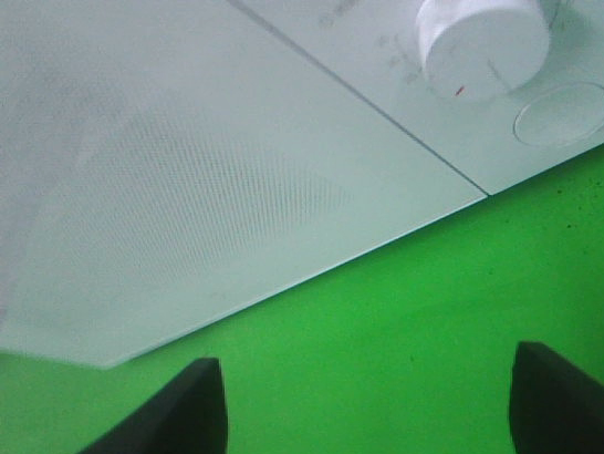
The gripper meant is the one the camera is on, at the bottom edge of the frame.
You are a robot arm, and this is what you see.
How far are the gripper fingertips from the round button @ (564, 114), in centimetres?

13.8 centimetres

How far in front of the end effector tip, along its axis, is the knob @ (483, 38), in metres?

0.063 metres

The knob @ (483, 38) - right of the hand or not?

yes

